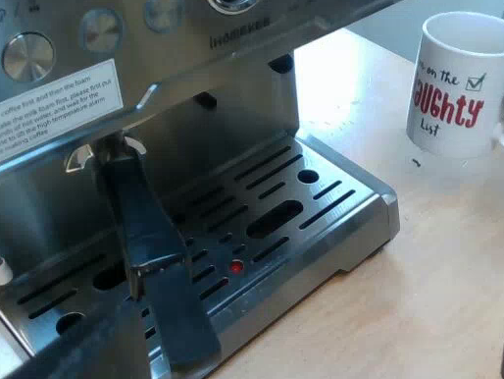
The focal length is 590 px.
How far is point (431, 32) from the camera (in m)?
0.489
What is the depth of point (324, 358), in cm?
44.8
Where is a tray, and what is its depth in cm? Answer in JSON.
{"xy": [372, 216], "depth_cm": 48.7}
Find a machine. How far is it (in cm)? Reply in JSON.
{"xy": [234, 25], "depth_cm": 28.8}
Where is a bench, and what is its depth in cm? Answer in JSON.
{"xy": [460, 280], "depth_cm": 51.3}
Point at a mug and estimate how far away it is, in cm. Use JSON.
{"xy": [460, 83], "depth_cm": 45.3}
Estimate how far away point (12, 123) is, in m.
0.228
